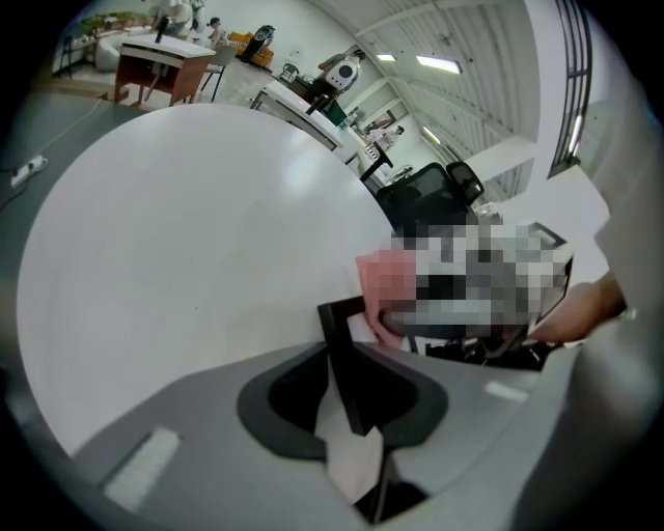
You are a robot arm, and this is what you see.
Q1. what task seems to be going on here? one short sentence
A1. The gripper seems to be handling a pink, cloth-like item at the edge of a white table.

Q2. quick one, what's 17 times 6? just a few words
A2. It's 102

Q3. What depth does the camera see the cloth located at (379, 285) at?
A3. ~13.1 centimetres

Q4. what depth is the spot at (196, 253) at
A4. ~7.2 centimetres

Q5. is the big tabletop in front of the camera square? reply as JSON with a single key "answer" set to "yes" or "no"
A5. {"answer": "no"}

Q6. Work out how far the spot at (228, 295) is from the camera's viewpoint.
A6. ~7.9 centimetres

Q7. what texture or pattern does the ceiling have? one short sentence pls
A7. The ceiling has a ribbed look, with parallel lines running along it.

Q8. Work out whether the spot at (264, 224) or the spot at (424, 199) is the more distant one.
A8. the spot at (424, 199)

